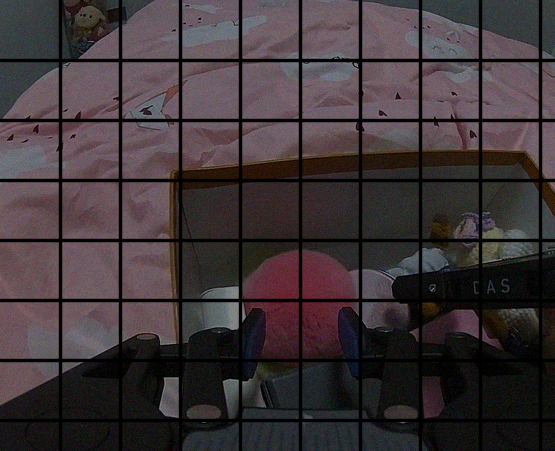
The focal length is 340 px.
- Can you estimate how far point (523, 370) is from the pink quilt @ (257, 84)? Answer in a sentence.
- The pink quilt @ (257, 84) and point (523, 370) are 19.4 inches apart.
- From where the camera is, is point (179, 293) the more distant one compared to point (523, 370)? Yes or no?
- Yes
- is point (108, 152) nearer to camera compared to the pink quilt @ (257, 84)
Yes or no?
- Yes
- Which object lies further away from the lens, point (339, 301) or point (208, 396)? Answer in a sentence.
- Between point (208, 396) and point (339, 301), the one that lies farther from the camera is point (339, 301).
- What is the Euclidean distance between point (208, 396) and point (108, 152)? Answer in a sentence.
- Point (108, 152) lies at a distance from point (208, 396) of about 13.4 inches.
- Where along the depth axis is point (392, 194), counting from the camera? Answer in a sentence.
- Measured from the camera, point (392, 194) is 9.7 inches away.
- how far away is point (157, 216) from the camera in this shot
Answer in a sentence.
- In this image, the depth of point (157, 216) is roughly 11.5 inches.
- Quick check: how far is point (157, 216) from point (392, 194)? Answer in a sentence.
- Measured in 3D, the distance from point (157, 216) to point (392, 194) is 8.0 inches.
